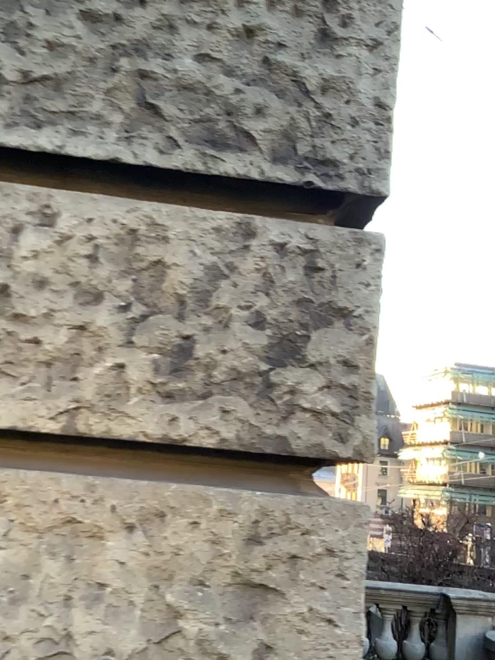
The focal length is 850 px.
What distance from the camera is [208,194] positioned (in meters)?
1.65

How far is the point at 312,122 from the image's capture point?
64.2 inches

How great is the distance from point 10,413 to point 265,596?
531 mm

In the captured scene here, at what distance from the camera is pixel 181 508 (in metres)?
1.48

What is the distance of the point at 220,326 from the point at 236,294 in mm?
66

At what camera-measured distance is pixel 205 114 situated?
5.30 ft

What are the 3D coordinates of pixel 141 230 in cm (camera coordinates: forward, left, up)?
(156, 19, 18)

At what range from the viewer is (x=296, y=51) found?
5.42ft

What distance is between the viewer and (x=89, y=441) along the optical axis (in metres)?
1.57

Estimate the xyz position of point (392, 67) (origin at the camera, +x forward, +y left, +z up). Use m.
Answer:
(1.67, -0.29, 0.53)

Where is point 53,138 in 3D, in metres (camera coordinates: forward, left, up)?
(1.58, 0.36, 0.36)

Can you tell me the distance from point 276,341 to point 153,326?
224mm

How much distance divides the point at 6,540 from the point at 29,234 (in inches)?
20.7

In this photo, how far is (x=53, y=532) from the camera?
1460mm

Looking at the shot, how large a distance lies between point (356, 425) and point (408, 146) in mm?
570

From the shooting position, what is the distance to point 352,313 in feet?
5.22

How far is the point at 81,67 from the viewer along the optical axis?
161 centimetres
